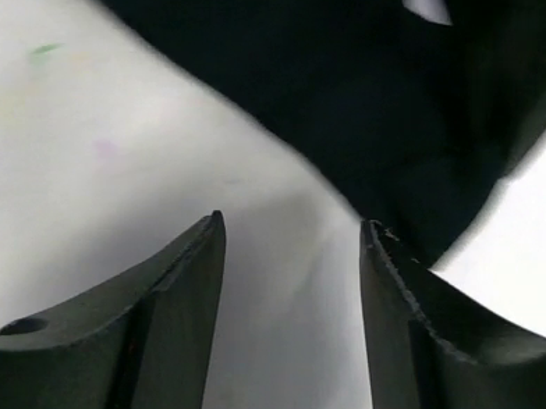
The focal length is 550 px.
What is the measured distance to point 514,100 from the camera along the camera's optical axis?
0.162 metres

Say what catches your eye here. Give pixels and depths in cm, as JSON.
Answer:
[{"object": "sock", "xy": [315, 52], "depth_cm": 18.9}]

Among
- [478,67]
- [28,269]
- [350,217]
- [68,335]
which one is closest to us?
[68,335]

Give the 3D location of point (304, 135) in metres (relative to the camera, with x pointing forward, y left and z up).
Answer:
(0.183, -0.011, 0.023)

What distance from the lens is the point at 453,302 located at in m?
0.089

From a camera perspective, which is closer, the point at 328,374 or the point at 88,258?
the point at 88,258

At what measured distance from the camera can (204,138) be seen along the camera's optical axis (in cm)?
16.7

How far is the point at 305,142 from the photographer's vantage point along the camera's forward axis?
0.602 feet

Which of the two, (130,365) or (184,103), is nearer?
(130,365)

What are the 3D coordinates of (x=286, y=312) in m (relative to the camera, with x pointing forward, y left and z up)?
(0.170, -0.004, -0.033)

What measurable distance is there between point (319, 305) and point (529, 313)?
104 millimetres

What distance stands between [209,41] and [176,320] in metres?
0.100

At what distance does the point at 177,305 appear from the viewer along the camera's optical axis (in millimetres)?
105

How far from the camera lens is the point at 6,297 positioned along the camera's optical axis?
0.448ft

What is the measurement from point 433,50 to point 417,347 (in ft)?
0.537

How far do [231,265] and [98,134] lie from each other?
0.053m

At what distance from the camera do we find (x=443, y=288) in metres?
0.096

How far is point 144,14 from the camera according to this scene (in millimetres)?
163
